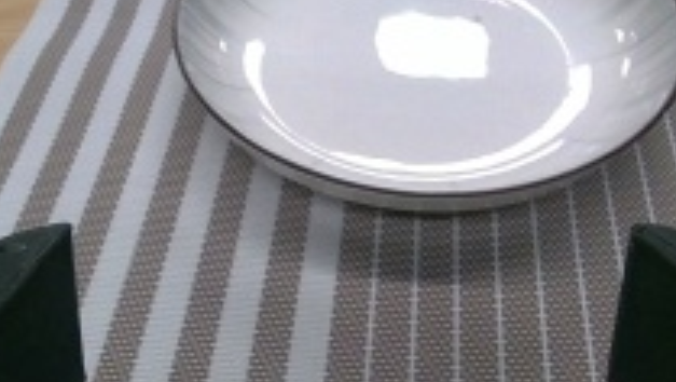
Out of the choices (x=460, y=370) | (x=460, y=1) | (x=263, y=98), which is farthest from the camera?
(x=460, y=1)

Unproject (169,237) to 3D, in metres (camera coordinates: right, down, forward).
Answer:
(-0.057, 0.016, 0.235)

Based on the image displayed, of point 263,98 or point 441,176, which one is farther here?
point 263,98

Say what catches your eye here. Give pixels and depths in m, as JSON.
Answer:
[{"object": "plate", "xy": [431, 33], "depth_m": 0.290}, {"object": "placemat", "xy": [286, 367], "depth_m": 0.204}]

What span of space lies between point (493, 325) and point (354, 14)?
0.148 meters

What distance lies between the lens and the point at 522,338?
0.211 meters

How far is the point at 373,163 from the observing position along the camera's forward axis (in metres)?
0.248

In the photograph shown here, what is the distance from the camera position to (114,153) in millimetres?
260

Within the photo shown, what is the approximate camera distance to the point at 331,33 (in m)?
0.292

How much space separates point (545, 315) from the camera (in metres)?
0.215

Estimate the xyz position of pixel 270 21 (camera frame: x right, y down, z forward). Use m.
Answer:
(-0.029, -0.070, 0.293)

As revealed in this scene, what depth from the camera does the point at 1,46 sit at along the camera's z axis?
0.303 meters

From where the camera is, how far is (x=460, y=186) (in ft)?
0.785

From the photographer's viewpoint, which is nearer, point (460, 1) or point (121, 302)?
point (121, 302)

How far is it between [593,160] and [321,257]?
8.7 centimetres

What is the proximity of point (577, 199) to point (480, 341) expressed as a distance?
0.066m

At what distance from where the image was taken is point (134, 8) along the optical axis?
12.43 inches

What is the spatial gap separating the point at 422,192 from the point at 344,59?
0.097 meters
